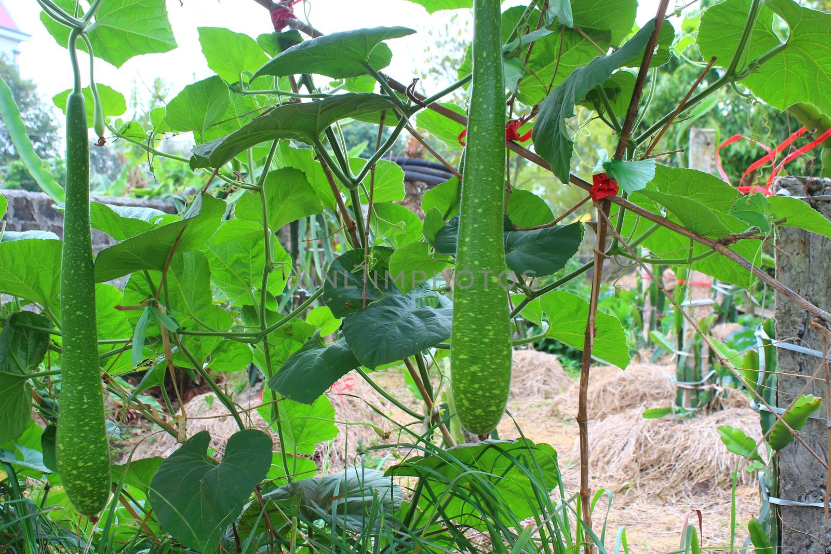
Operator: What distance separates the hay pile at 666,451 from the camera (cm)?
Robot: About 342 centimetres
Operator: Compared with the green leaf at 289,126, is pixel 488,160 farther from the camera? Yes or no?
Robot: No
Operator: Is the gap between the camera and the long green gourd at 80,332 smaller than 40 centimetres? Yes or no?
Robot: No
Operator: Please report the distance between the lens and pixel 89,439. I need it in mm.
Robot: About 897 millimetres
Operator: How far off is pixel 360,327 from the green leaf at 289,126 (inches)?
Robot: About 11 inches
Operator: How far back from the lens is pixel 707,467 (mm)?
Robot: About 3239 millimetres
